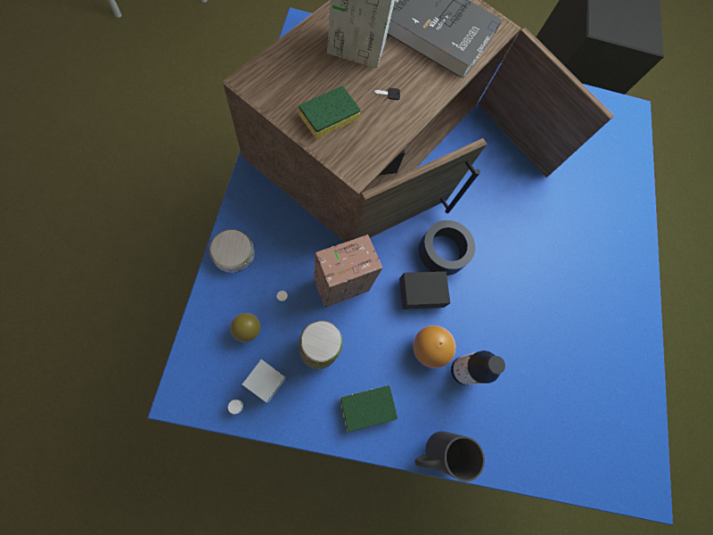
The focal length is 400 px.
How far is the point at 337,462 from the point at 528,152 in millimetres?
1112

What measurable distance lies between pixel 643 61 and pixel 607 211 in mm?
632

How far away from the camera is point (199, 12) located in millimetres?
1860

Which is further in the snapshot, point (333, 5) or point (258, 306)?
point (258, 306)

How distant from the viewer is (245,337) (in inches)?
29.34

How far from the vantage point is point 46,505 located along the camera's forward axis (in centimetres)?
121.9

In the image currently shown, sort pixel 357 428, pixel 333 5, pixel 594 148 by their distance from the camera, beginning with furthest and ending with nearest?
1. pixel 594 148
2. pixel 357 428
3. pixel 333 5

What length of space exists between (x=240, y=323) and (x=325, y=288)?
17.3 centimetres

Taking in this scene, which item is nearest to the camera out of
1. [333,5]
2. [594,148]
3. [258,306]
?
[333,5]

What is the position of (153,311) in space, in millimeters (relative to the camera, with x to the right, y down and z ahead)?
(-716, 156, 1429)

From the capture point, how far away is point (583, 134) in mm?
844

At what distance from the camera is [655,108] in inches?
79.47

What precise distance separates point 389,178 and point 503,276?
33.8cm

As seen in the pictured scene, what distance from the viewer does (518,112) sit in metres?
0.95

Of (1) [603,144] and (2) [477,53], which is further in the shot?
(1) [603,144]

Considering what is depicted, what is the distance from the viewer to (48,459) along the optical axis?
125.5 cm

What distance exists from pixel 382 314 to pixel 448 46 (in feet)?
1.72

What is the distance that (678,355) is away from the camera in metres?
1.62

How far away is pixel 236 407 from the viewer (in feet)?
2.39

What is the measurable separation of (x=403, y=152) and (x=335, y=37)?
10.13 inches

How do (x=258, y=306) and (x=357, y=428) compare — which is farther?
(x=258, y=306)

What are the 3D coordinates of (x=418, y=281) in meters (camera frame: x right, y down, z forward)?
(0.126, 0.028, 0.824)

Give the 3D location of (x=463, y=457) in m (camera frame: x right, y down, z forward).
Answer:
(0.197, 0.351, 0.747)
